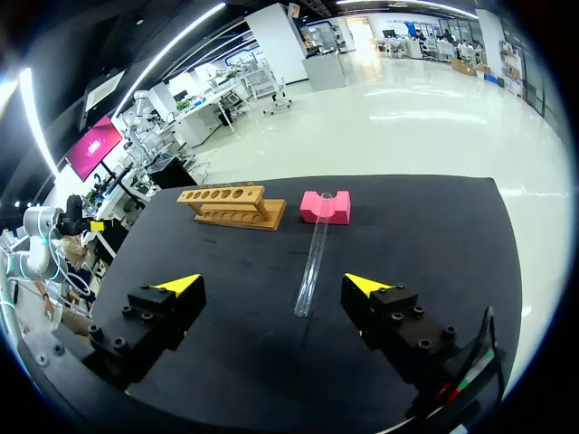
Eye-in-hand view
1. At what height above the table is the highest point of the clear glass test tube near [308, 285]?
2.4 cm
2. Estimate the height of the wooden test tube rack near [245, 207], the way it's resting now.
8.3 cm
